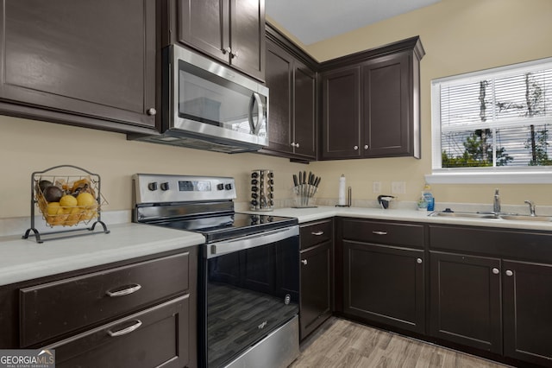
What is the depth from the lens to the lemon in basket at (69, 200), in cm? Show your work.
Opposite edges: (59, 201), (77, 201)
Real size across the line of sight ≈ 7.3 cm
Size in pixels = 77 - 59 = 18 px
Focal length ≈ 280 px
Distance from the camera = focal length · real size / size in pixels = 280 · 7.3 / 18 = 113.6 cm
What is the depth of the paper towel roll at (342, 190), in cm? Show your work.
Opposite edges: (342, 174), (342, 206)
Real size across the line of sight ≈ 32.8 cm
Size in pixels = 206 - 174 = 32 px
Distance from the camera = focal length · real size / size in pixels = 280 · 32.8 / 32 = 287.0 cm
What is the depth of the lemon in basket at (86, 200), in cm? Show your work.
Opposite edges: (76, 200), (96, 200)
Real size across the line of sight ≈ 8.3 cm
Size in pixels = 96 - 76 = 20 px
Distance from the camera = focal length · real size / size in pixels = 280 · 8.3 / 20 = 116.2 cm
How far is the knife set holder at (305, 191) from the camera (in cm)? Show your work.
Opposite edges: (305, 170), (305, 207)
Real size across the line of sight ≈ 36.2 cm
Size in pixels = 207 - 170 = 37 px
Distance from the camera = focal length · real size / size in pixels = 280 · 36.2 / 37 = 273.9 cm
